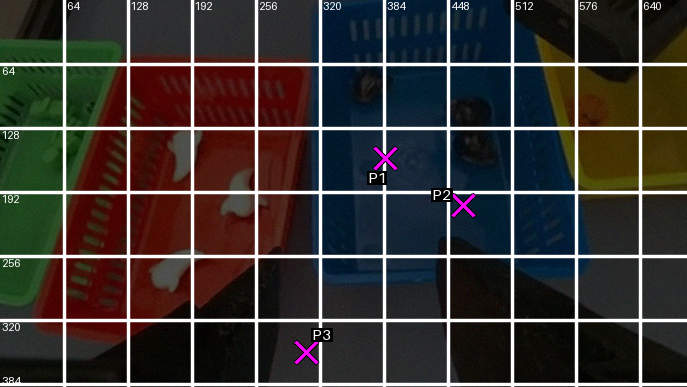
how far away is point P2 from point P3 11.4 cm
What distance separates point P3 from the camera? 26.5 cm
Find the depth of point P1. 29.6 cm
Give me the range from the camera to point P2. 28.2 cm
